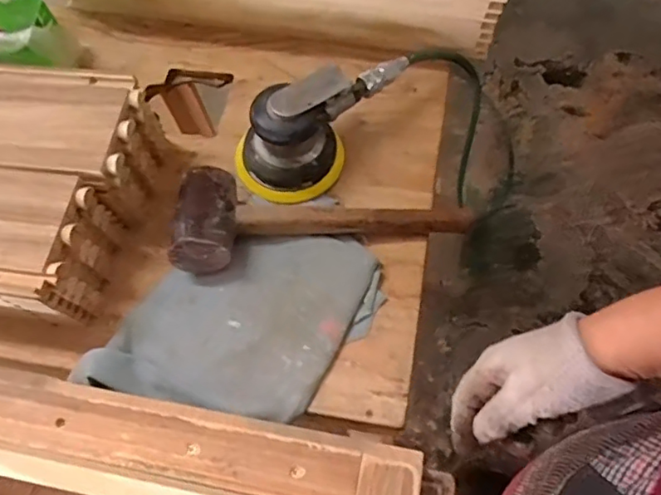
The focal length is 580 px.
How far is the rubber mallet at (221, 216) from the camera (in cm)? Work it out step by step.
Opposite edges: (180, 183), (466, 231)
Real size ≈ 28.3 cm
Apparent size = √((466 - 180)² + (231 - 183)²) = 290 px
Distance = focal length · real size / apparent size = 580 · 28.3 / 290 = 56.6 cm
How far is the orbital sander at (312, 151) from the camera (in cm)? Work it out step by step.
Opposite edges: (246, 188), (407, 58)
Real size ≈ 21.8 cm
Apparent size = √((407 - 246)² + (188 - 58)²) = 207 px
Distance = focal length · real size / apparent size = 580 · 21.8 / 207 = 61.1 cm
